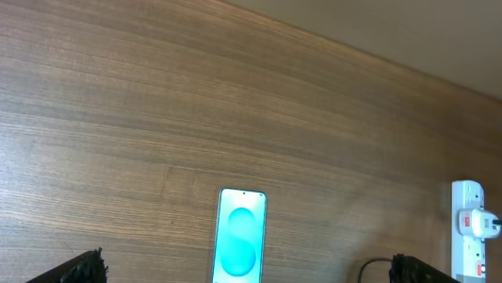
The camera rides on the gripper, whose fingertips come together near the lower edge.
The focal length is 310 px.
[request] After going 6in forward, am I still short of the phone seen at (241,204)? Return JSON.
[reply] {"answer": true}
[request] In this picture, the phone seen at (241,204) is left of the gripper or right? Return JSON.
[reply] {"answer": "left"}
